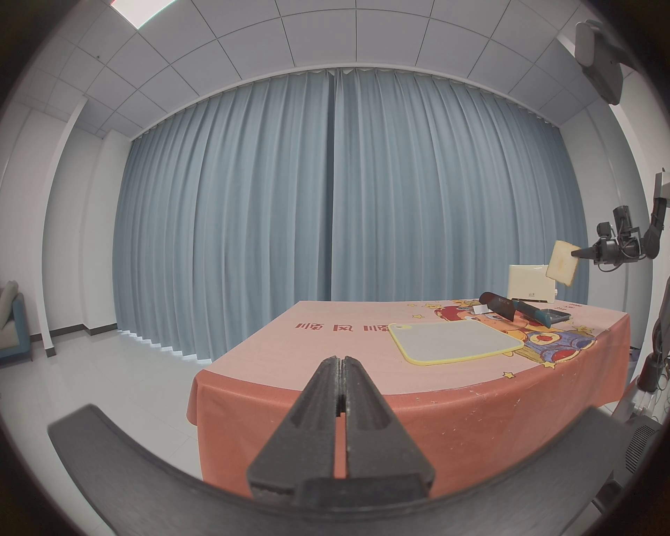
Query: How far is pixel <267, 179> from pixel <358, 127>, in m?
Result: About 0.80 meters apart.
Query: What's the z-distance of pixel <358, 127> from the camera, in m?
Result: Roughly 1.18 meters.
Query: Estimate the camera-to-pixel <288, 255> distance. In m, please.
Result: I'd estimate 1.22 meters.
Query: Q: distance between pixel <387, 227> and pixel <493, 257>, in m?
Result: About 0.91 meters.
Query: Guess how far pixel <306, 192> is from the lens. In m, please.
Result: 1.22 meters, roughly.
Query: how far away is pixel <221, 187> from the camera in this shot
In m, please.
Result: Depth: 1.29 meters.
